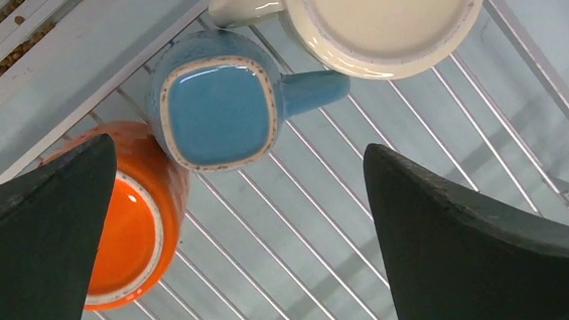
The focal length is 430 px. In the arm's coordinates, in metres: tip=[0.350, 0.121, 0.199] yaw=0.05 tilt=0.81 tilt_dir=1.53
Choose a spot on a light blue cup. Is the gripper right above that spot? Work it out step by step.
Light blue cup: at (223, 99)
Where the gripper would land: (230, 137)
Gap right in the picture ≈ -0.003 m
Gap up in the picture ≈ 0.017 m
Picture right, in the arm's axes = (cos(yaw), sin(yaw)) = (cos(0.05), sin(0.05)) = (0.999, 0.050)
Picture up, in the arm's axes = (-sin(yaw), cos(yaw)) = (-0.050, 0.999)
Move = gap right × picture right + gap up × picture up = -0.003 × (0.999, 0.050) + 0.017 × (-0.050, 0.999) = (-0.004, 0.017) m
Goal = tip + move = (0.350, 0.121) + (-0.004, 0.017) = (0.346, 0.138) m
Length of the move = √((-0.004)² + 0.017²) = 0.017 m
Lined up (within 0.02 m)? 0.017 < 0.02, so yes
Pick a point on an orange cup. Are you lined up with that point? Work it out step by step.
Orange cup: at (140, 236)
Where the gripper would land: (230, 137)
Gap right in the picture ≈ -0.043 m
Gap up in the picture ≈ -0.051 m
Picture right, in the arm's axes = (cos(yaw), sin(yaw)) = (cos(0.05), sin(0.05)) = (0.999, 0.050)
Picture up, in the arm's axes = (-sin(yaw), cos(yaw)) = (-0.050, 0.999)
Move = gap right × picture right + gap up × picture up = -0.043 × (0.999, 0.050) + (-0.051) × (-0.050, 0.999) = (-0.040, -0.053) m
Goal = tip + move = (0.350, 0.121) + (-0.040, -0.053) = (0.310, 0.068) m
Length of the move = √((-0.040)² + (-0.053)²) = 0.066 m
Lined up (within 0.02 m)? 0.066 ≥ 0.02, so no
